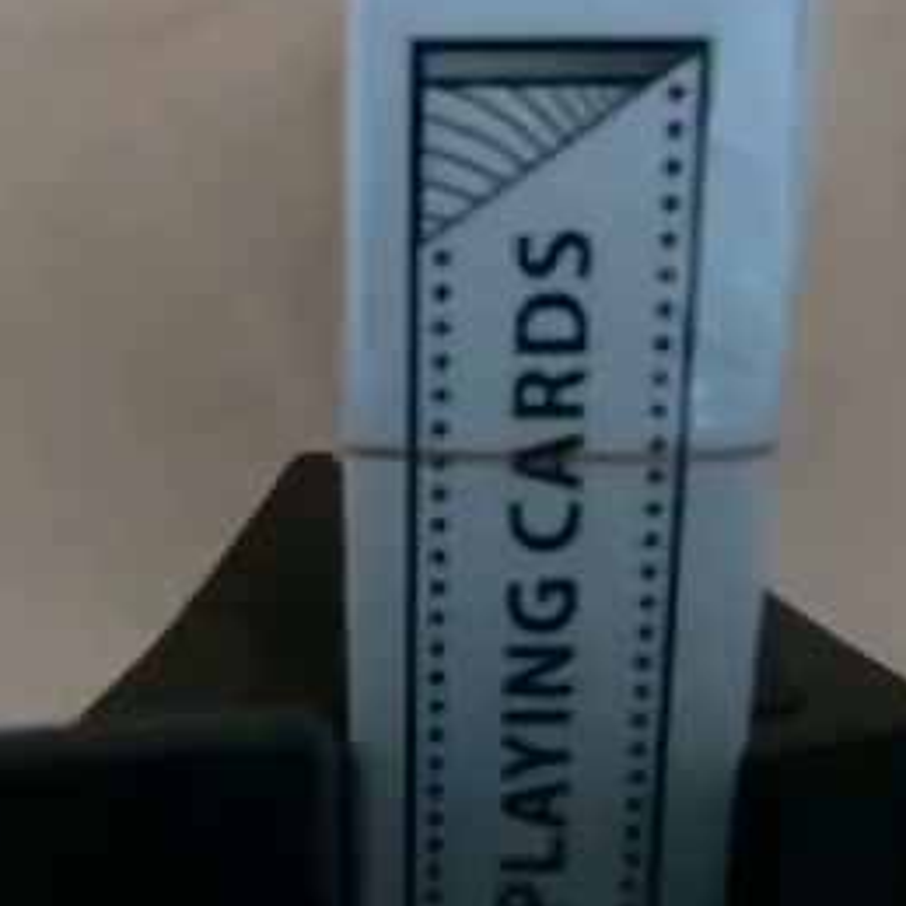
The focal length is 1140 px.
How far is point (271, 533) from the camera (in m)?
0.086
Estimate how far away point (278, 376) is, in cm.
12.9
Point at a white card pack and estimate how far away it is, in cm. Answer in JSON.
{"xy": [578, 75], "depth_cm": 5.9}
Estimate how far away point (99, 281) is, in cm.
12.7
